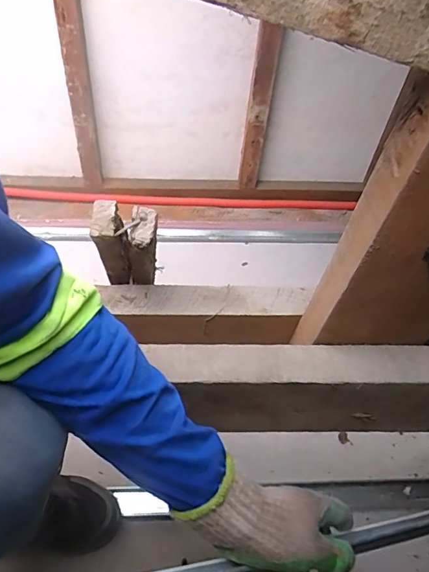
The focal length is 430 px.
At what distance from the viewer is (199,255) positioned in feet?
3.946

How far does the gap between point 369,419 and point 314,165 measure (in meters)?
0.900

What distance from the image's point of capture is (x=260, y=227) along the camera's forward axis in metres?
1.223

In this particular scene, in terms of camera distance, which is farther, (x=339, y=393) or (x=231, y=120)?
(x=231, y=120)

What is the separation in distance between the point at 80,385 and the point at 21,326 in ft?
0.218

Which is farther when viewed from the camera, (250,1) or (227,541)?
(227,541)

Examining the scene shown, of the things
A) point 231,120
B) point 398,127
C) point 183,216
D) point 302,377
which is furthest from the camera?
point 183,216

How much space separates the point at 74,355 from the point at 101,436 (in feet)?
0.217

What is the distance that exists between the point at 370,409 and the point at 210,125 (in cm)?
85.3

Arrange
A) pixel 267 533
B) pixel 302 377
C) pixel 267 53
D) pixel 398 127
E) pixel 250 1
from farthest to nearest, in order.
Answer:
pixel 267 53
pixel 302 377
pixel 267 533
pixel 398 127
pixel 250 1

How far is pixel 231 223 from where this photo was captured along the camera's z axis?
3.977 feet

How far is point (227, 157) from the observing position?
1.167 metres

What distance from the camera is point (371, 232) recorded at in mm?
327

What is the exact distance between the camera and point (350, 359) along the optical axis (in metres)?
0.432

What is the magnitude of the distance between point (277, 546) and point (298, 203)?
0.992 meters

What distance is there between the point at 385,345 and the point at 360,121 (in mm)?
770

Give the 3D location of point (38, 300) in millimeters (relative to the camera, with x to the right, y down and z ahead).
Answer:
(-113, 9, 274)

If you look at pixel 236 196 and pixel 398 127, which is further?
pixel 236 196

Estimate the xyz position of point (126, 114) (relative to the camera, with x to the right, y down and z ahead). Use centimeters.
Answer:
(-22.1, -42.8, 105.9)

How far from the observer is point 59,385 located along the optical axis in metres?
0.309

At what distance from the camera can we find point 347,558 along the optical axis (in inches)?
15.69

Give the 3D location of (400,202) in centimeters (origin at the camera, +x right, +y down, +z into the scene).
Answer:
(12.6, -5.7, 29.7)

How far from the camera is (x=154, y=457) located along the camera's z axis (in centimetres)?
33.4
